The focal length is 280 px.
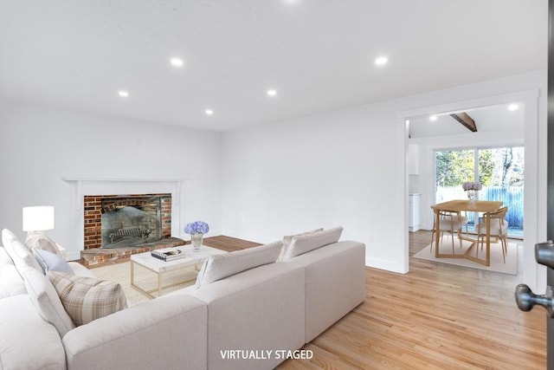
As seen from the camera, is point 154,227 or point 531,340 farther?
point 154,227

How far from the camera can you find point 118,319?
4.12 ft

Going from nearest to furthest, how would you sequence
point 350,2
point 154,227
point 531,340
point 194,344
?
point 194,344 → point 350,2 → point 531,340 → point 154,227

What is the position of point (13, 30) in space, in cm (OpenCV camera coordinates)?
(-202, -118, 213)

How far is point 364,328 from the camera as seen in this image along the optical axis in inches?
94.6

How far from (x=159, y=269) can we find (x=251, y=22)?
250cm

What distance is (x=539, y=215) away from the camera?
2953 mm

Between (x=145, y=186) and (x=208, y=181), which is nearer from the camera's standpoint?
(x=145, y=186)

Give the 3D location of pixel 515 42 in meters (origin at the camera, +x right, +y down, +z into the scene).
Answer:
(2.02, -1.20, 2.36)

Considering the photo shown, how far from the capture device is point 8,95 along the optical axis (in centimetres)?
377

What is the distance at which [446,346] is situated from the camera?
216 centimetres

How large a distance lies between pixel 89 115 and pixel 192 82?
2615 mm

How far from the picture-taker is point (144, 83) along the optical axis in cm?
330

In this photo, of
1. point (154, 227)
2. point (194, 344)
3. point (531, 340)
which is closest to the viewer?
point (194, 344)

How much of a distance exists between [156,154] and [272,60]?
3769 mm

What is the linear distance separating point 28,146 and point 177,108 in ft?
7.43

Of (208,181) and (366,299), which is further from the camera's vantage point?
(208,181)

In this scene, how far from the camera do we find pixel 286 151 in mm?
5309

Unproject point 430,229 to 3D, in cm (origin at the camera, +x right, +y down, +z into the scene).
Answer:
(388, 111, 703)

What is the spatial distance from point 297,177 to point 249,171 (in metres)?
1.33

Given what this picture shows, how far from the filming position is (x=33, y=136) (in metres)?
4.23

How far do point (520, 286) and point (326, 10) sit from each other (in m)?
1.90

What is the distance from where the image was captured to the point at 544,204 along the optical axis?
293 centimetres
